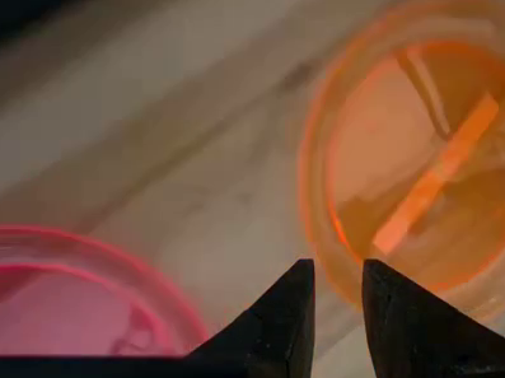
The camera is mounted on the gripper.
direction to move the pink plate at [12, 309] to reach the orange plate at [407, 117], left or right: right
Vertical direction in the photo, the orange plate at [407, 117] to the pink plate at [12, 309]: down.
